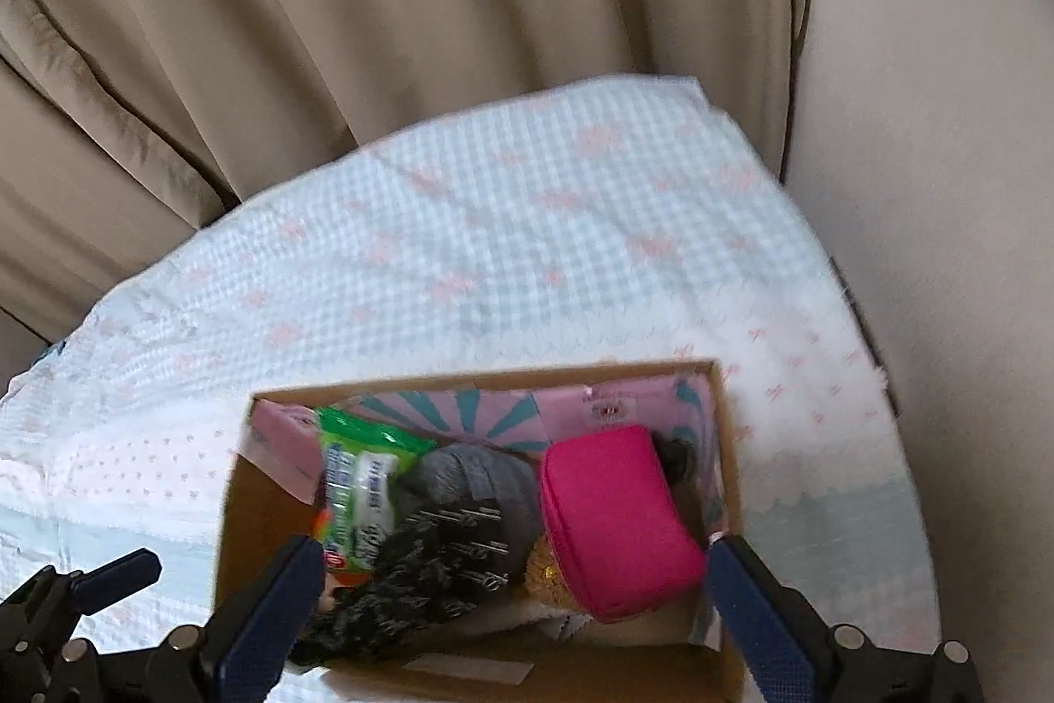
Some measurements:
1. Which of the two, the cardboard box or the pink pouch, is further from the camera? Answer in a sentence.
It's the pink pouch.
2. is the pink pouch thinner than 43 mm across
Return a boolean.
false
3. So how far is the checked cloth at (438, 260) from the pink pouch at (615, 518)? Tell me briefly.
roughly 320 mm
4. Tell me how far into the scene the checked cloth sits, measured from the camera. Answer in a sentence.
It's roughly 427 mm from the lens.
